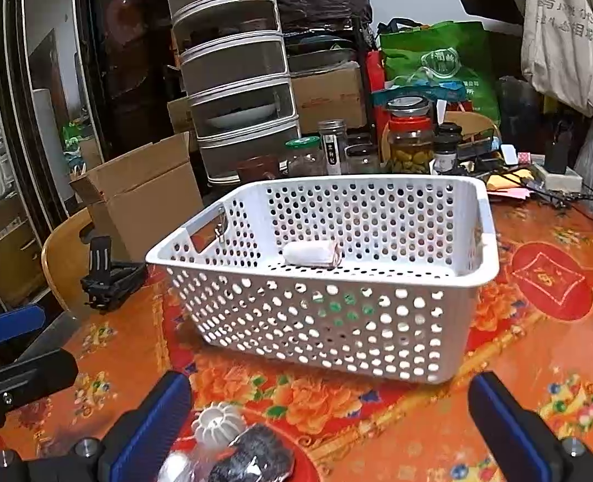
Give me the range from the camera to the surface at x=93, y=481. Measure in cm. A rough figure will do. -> The depth is 5cm.
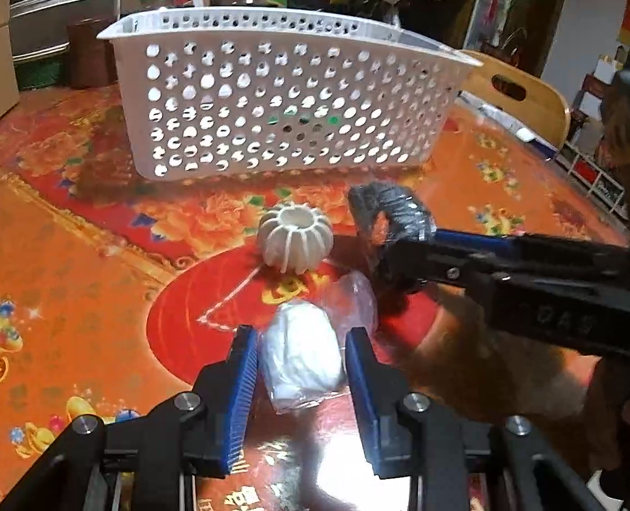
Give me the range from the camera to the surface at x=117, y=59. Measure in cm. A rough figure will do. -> The depth is 16cm.
